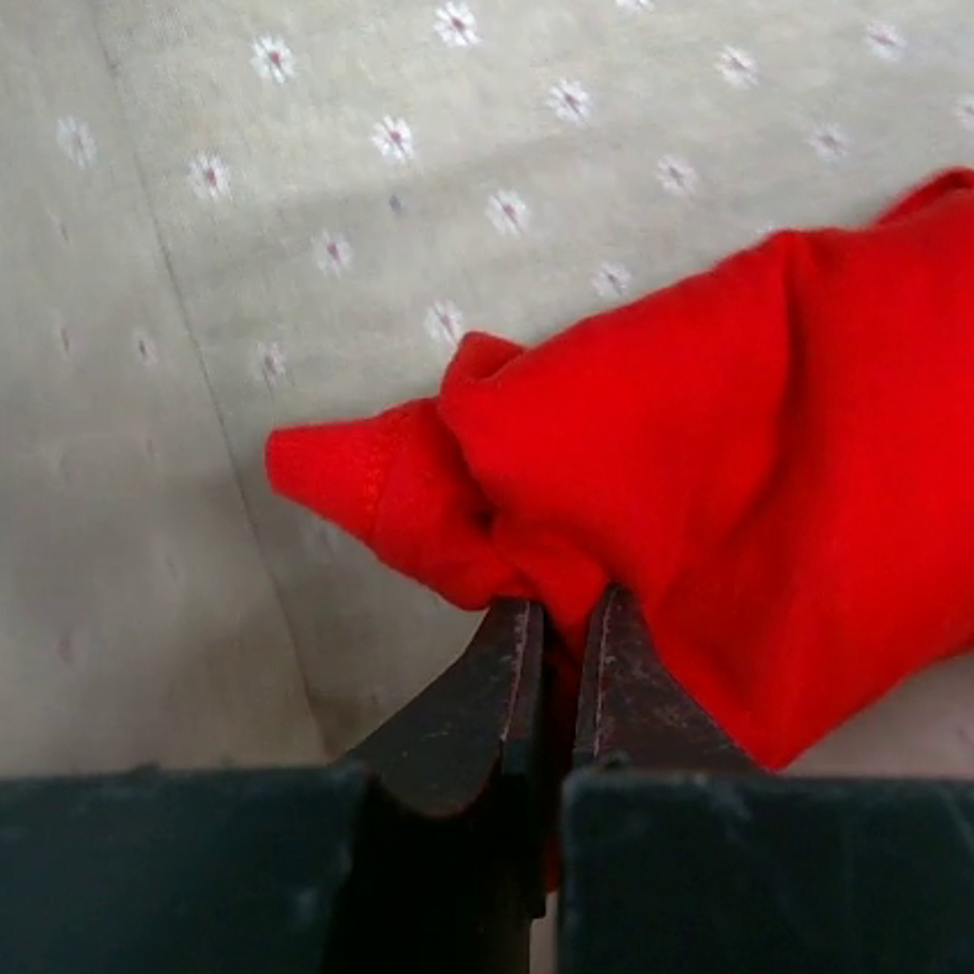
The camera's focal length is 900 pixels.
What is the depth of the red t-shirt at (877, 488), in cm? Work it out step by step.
Physical span ≈ 7.7 cm
Edges: (790, 231), (936, 660)
Span in pixels = √((936 - 790)² + (660 - 231)²) = 453 px
Depth = focal length × physical span / span in pixels = 900 × 7.7 / 453 = 15.3 cm
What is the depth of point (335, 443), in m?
0.13
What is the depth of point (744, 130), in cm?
25.0
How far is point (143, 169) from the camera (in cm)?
22.3
